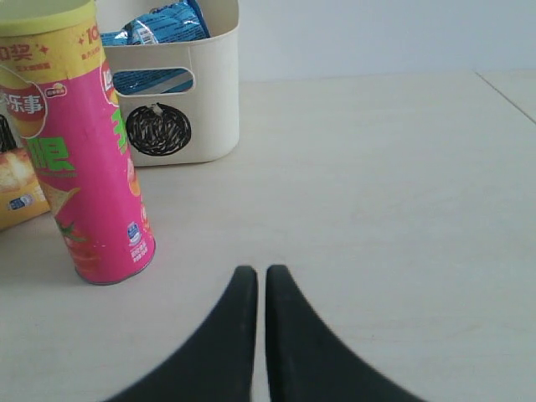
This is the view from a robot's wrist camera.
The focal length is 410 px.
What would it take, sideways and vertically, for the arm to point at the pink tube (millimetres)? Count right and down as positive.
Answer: -115, -2
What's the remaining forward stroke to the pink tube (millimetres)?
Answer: 152
